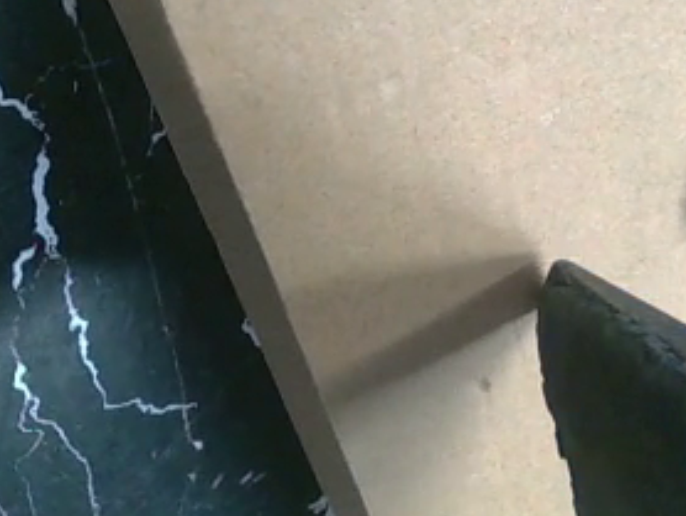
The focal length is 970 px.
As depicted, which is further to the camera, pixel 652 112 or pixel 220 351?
pixel 220 351

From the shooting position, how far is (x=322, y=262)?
134mm

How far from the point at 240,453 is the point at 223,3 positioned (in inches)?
4.73

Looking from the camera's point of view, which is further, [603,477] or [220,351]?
[220,351]

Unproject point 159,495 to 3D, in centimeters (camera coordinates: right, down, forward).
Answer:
(-3.7, 4.7, 19.6)

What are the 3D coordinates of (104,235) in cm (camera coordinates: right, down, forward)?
(-4.2, -0.4, 16.8)

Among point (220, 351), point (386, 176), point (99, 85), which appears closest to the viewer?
point (386, 176)

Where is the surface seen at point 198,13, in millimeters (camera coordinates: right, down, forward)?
(-17, -28, 110)

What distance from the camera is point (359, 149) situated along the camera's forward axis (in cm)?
12.8

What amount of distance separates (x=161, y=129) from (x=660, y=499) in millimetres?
101

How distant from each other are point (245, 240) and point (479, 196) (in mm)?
34

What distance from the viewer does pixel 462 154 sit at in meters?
0.135

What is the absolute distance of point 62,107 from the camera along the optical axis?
0.155 m

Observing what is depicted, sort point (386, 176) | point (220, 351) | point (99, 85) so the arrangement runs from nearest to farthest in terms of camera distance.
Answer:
1. point (386, 176)
2. point (99, 85)
3. point (220, 351)

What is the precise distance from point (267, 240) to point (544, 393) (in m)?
0.051

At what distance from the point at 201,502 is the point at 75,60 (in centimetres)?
9.8

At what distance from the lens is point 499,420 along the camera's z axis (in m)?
0.164

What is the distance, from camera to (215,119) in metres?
0.118

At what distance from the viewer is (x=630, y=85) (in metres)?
0.143

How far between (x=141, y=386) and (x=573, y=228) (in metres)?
0.085

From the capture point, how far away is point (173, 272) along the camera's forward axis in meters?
0.181

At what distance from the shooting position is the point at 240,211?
0.129 m

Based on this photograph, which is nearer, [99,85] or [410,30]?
[410,30]
